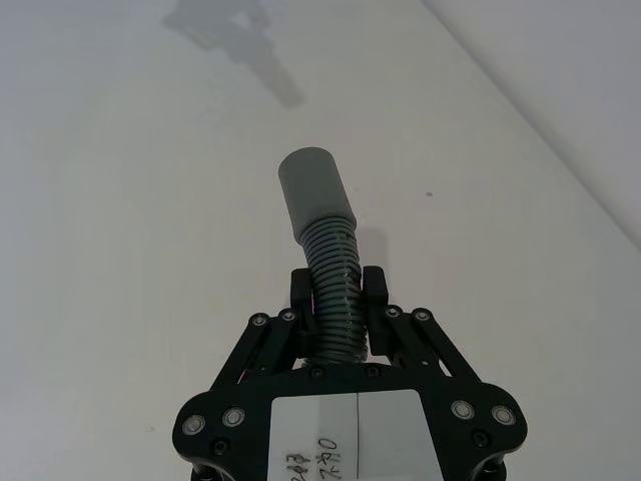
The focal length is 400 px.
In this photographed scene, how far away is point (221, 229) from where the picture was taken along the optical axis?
278 millimetres

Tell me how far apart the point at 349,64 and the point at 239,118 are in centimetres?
12.4

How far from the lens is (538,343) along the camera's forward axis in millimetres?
279

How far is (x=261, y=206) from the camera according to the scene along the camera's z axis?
0.953 ft

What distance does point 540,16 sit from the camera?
360 mm

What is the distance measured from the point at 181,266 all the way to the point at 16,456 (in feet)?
0.42

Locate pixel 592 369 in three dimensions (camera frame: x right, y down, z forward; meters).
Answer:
(0.189, 0.090, 0.272)

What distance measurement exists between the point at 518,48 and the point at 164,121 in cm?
34.4

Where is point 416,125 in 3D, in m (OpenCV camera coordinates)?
(0.084, -0.103, 0.353)

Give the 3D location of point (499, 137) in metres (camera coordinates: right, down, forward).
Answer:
(0.164, -0.095, 0.363)

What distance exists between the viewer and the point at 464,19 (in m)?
0.42

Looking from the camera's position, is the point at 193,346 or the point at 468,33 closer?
the point at 193,346

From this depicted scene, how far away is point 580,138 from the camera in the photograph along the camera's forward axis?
36.5 cm

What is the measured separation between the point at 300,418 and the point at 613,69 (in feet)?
1.27

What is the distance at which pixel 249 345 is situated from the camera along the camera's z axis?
0.14 metres

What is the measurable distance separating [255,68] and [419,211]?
7.69 inches

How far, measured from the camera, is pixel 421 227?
1.043 ft

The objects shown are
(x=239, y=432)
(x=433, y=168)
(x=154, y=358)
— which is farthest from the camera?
(x=433, y=168)

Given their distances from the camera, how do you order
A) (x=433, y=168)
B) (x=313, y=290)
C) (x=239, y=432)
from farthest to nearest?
(x=433, y=168) > (x=313, y=290) > (x=239, y=432)

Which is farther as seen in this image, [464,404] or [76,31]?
[76,31]

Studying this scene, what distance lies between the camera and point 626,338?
287 millimetres

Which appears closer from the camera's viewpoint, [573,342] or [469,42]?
[573,342]

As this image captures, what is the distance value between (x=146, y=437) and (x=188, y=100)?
25.3 cm
